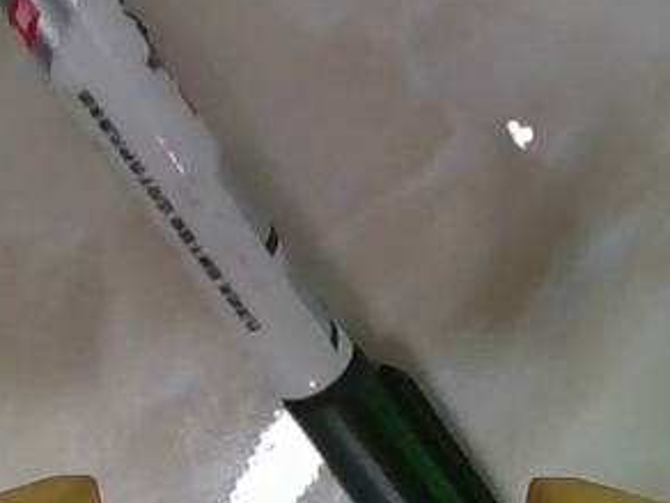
Which is farther away in this picture, the spot at pixel (x=118, y=70) or the spot at pixel (x=129, y=391)?
Options: the spot at pixel (x=129, y=391) | the spot at pixel (x=118, y=70)

the spot at pixel (x=129, y=391)

Compute the depth of the spot at pixel (x=267, y=430) in camera coordinates.
Options: 0.264 m | 0.172 m | 0.112 m

0.112 m

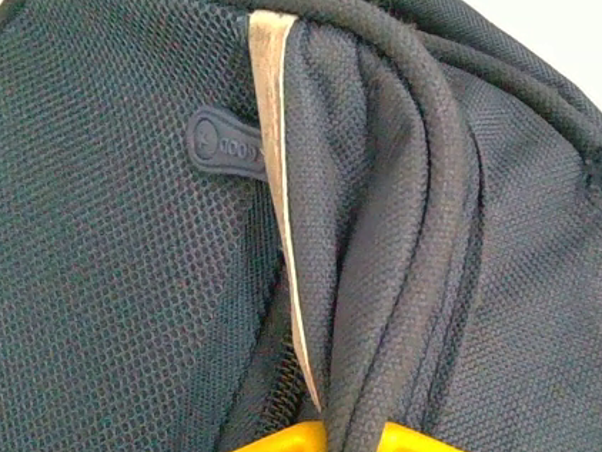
Which is farther away in this picture, the spot at pixel (x=246, y=255) or the spot at pixel (x=345, y=291)?
Options: the spot at pixel (x=345, y=291) | the spot at pixel (x=246, y=255)

the spot at pixel (x=246, y=255)

Compute the depth of the spot at pixel (x=26, y=347) in camera coordinates.
Options: 0.404 m | 0.725 m | 0.224 m | 0.125 m

0.125 m

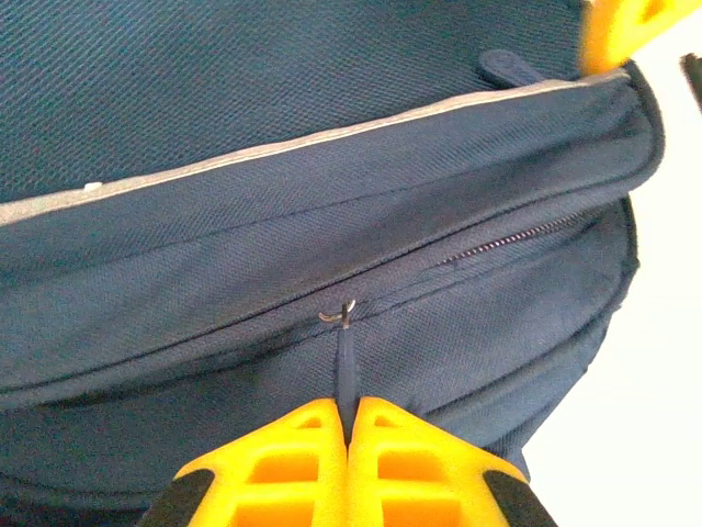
Compute the depth of the spot at pixel (x=178, y=168) in camera coordinates.
Options: 0.187 m | 0.104 m | 0.058 m

0.104 m

